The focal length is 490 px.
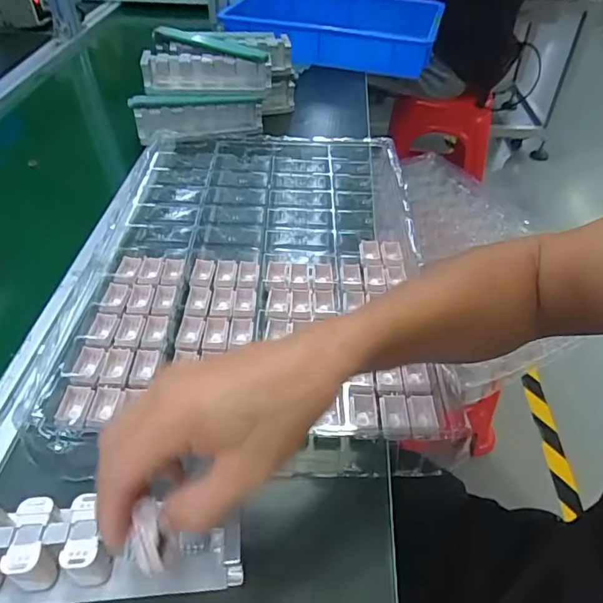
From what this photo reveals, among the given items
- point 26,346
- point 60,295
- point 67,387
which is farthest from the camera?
point 60,295

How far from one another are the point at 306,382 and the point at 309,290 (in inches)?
10.36

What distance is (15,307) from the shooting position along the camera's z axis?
581 mm

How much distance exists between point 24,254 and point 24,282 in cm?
7.3

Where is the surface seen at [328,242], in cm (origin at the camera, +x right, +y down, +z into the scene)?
(3.2, -6.9, 57.0)

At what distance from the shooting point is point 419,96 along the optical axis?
1.561 metres

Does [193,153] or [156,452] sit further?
[193,153]

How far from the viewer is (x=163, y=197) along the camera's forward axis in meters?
0.631

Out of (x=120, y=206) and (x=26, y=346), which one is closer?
(x=26, y=346)

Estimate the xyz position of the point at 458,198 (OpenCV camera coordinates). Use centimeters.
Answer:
(32.3, -21.2, 100.6)

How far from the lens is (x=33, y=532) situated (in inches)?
11.72

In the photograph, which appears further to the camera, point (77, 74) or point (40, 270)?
point (40, 270)

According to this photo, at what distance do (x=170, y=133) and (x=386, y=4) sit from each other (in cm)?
69.4

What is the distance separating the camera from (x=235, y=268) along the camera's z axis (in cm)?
53.1

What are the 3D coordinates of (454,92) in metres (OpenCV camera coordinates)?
(0.465, -0.633, 1.485)

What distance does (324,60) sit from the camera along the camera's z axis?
38.60 inches

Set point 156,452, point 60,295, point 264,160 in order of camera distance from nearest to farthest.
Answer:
point 156,452 → point 60,295 → point 264,160

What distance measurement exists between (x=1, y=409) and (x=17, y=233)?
92.2 cm

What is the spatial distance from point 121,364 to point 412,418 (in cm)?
25.8

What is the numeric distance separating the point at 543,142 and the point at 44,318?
7.893 feet

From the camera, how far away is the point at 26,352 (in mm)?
456

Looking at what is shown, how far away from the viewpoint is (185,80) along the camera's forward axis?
750mm

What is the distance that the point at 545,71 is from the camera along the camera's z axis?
2.046 meters
